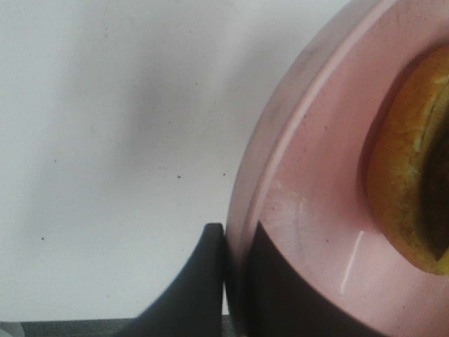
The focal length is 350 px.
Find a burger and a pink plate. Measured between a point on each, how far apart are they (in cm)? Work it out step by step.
Burger: pixel (407, 182), depth: about 12.8 cm
Pink plate: pixel (315, 175), depth: about 13.0 cm
Gap across the image: about 3.3 cm
Depth gap = 13.0 - 12.8 = 0.2 cm
Distance = sqrt(gap across the image^2 + depth gap^2) = sqrt(3.3^2 + 0.2^2) = 3.3 cm
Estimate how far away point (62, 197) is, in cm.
19.5
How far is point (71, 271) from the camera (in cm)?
20.6
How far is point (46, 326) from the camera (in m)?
0.205
